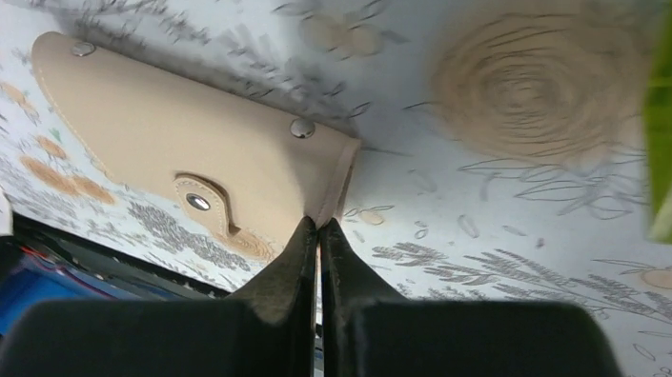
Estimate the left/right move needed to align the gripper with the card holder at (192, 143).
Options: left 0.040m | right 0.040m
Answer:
left 0.040m
